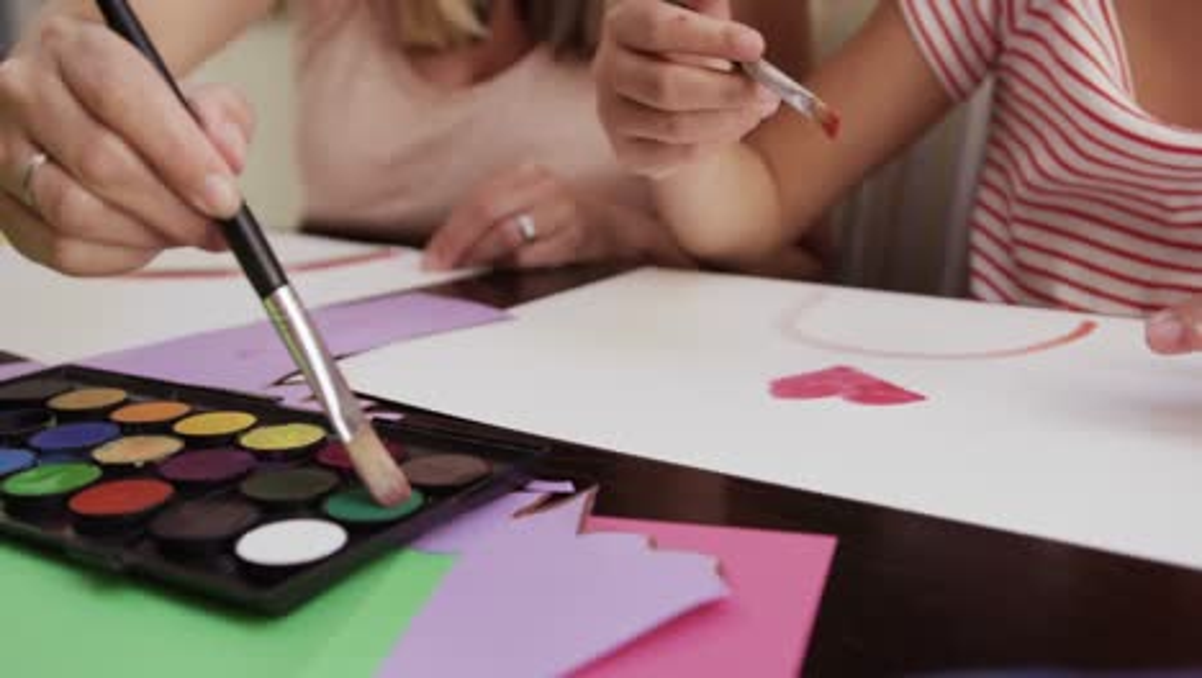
camera range to the round paint pan at <201, 525> = 0.40 meters
measured depth of the purple construction paper at <268, 350> = 0.56 meters
Euclidean the spot at <514, 543>–the round paint pan at <201, 525> = 0.08 meters
